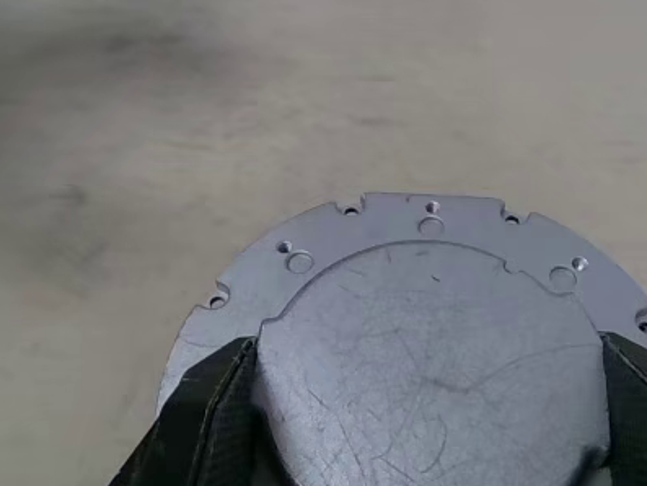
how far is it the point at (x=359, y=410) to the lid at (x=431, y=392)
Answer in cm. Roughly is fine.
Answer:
approx. 1 centimetre
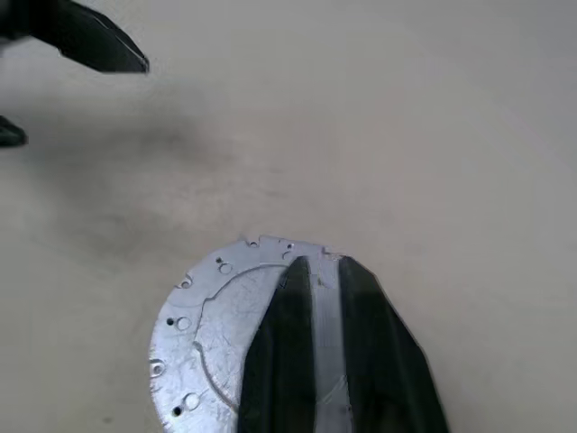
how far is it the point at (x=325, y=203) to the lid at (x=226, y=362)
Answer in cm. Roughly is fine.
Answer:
approx. 12 centimetres
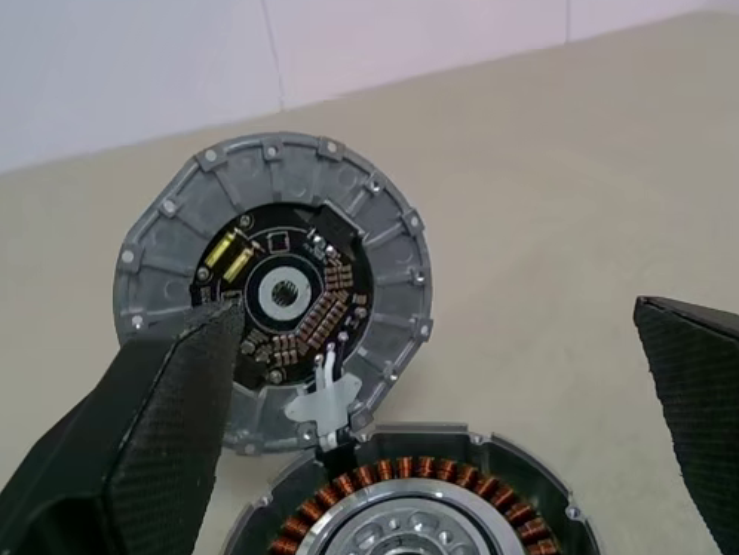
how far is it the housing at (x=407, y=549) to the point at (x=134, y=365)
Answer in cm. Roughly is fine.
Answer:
approx. 12 centimetres
